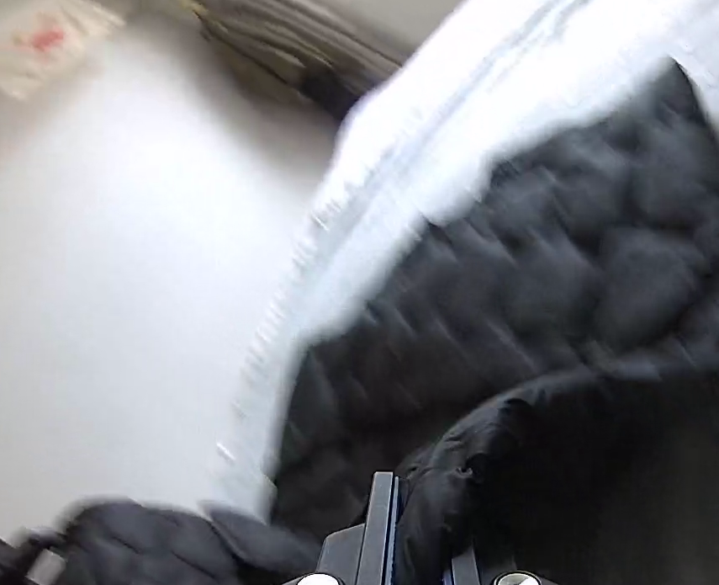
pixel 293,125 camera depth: 106.7 inches.
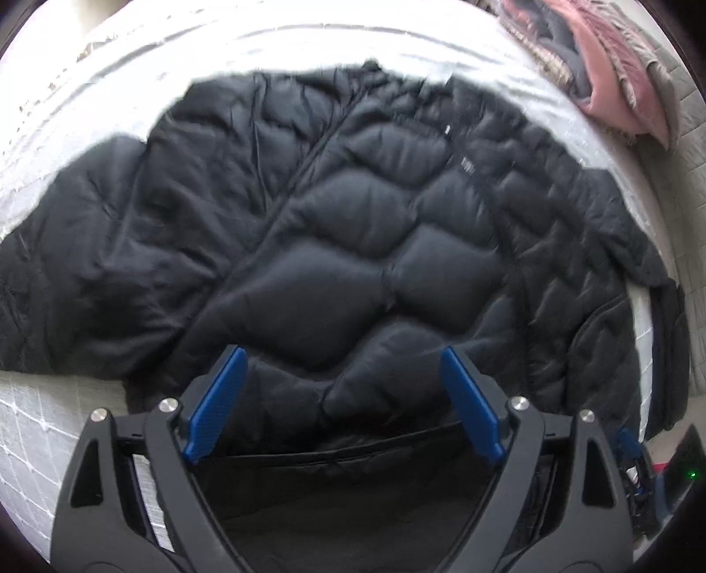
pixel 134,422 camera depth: 2.4 inches.
